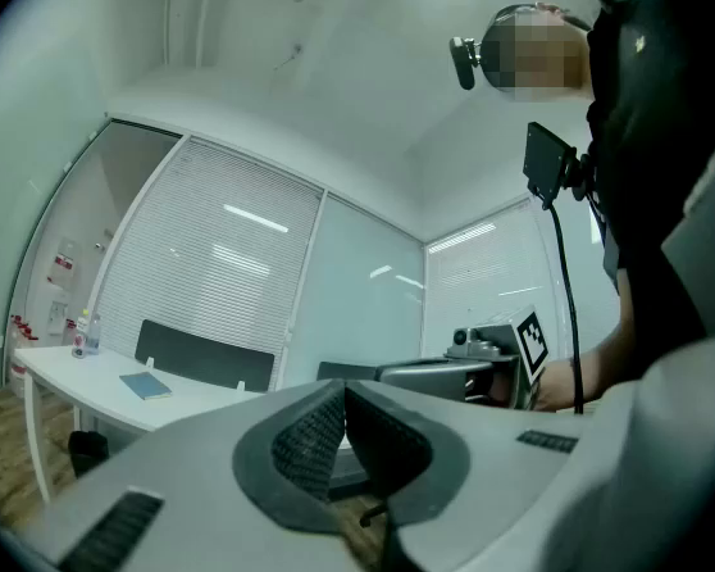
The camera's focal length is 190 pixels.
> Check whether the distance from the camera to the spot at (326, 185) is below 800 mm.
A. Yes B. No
B
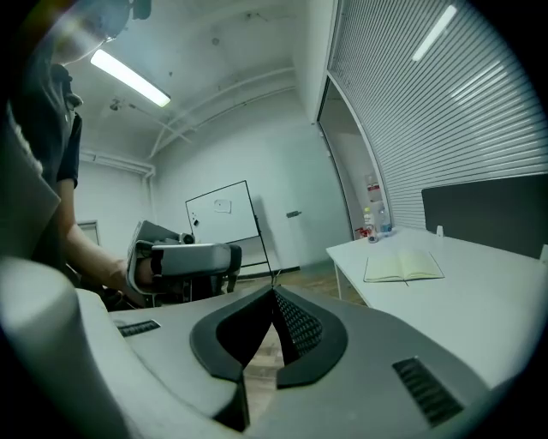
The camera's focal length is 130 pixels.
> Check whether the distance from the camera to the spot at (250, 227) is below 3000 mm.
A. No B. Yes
B
